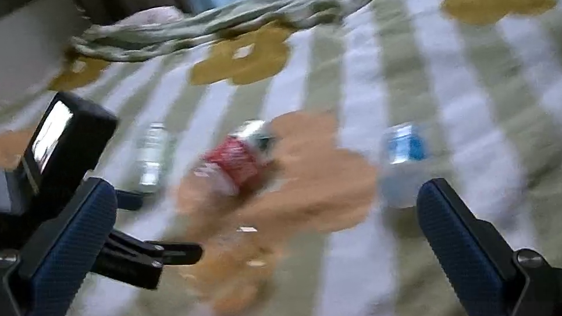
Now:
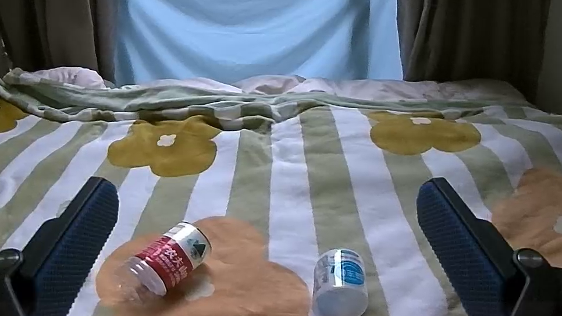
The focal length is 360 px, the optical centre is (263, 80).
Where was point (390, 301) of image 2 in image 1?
[463, 182]
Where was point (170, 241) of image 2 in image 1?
[237, 141]
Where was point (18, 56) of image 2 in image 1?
[96, 14]
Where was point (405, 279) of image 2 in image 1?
[479, 157]
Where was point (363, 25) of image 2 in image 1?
out of view
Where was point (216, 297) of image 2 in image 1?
[284, 191]
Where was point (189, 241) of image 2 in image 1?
[256, 137]
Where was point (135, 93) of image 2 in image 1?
[210, 16]
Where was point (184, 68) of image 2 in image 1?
out of view
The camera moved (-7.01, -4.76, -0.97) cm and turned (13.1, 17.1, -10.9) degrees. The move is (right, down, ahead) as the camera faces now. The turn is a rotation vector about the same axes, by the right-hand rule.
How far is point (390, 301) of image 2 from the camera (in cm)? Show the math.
Same point in image 1: (463, 182)
Lens distortion: too large to triangulate
Estimated depth ≈ 34.7 cm
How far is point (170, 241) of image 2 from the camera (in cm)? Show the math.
Same point in image 1: (237, 141)
Lens distortion: too large to triangulate
Estimated depth ≈ 40.4 cm
